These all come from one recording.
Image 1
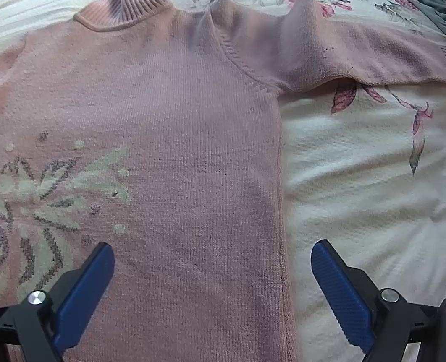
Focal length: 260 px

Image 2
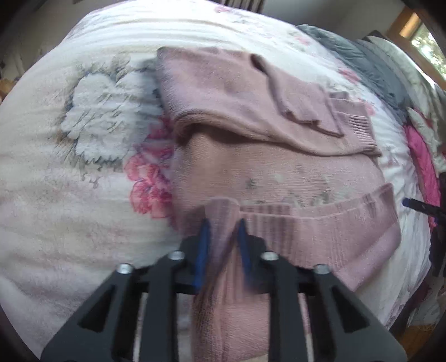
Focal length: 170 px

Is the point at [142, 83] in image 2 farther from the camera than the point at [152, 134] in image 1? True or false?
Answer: false
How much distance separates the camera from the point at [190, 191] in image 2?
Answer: approximately 0.136 m
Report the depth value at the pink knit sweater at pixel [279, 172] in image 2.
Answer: approximately 0.177 m
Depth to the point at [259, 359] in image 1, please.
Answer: approximately 0.189 m
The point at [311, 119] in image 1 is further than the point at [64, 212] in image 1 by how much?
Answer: approximately 0.046 m
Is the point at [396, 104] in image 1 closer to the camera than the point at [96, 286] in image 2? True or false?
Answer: false
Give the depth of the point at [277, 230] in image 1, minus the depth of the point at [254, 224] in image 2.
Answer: 0.090 m
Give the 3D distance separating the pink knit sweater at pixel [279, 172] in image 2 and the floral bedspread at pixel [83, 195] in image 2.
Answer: approximately 0.195 m
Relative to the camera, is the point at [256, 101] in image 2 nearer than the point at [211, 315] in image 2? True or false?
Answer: false
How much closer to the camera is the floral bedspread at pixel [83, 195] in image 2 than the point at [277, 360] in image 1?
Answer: 0.070 m
